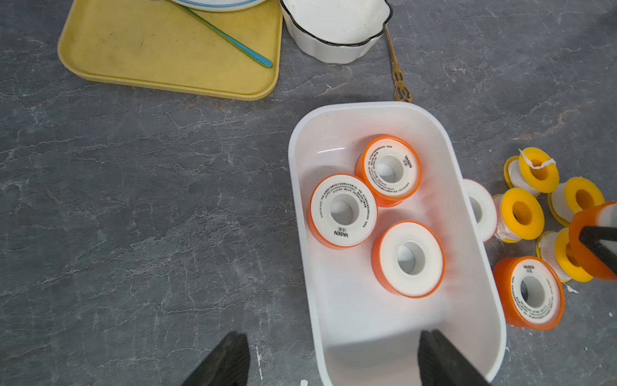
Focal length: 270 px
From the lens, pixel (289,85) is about 33 cm away.
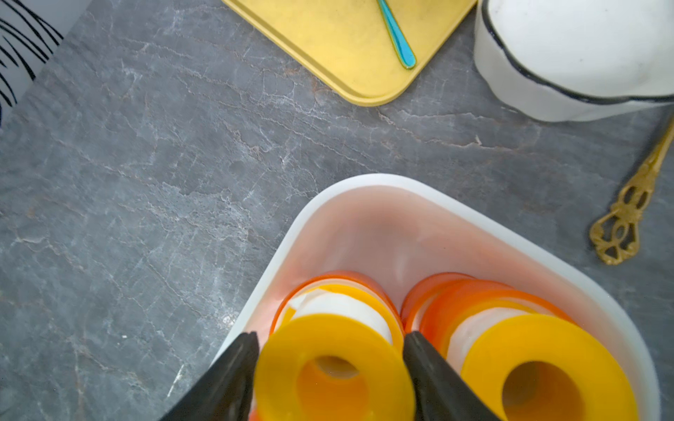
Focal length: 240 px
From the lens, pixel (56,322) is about 21 cm away.
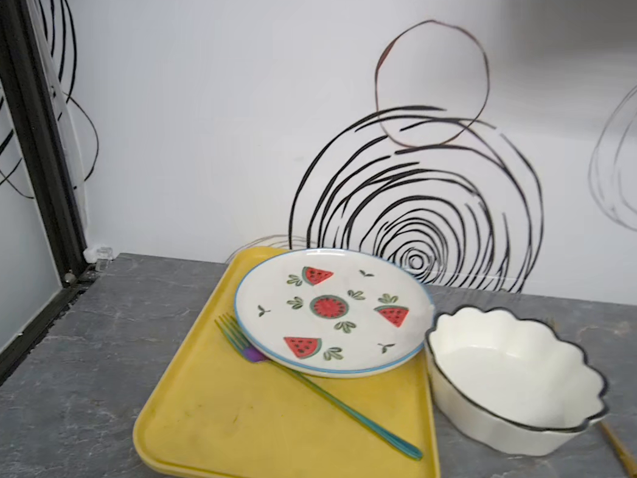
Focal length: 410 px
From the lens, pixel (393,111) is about 48 cm away.
